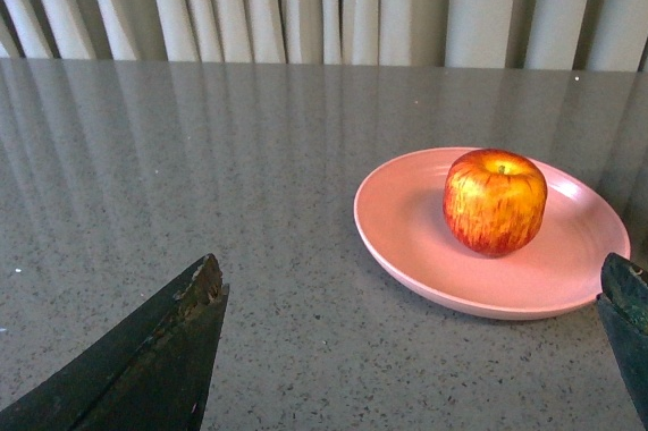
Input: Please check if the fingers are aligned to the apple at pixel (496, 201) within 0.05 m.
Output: no
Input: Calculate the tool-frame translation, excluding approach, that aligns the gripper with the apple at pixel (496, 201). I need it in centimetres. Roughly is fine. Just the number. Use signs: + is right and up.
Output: (8, -10)
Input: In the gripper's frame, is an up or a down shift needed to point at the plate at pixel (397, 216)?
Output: down
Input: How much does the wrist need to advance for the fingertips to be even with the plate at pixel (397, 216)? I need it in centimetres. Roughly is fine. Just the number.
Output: 21
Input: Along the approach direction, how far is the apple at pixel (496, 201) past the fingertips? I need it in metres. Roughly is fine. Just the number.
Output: 0.16
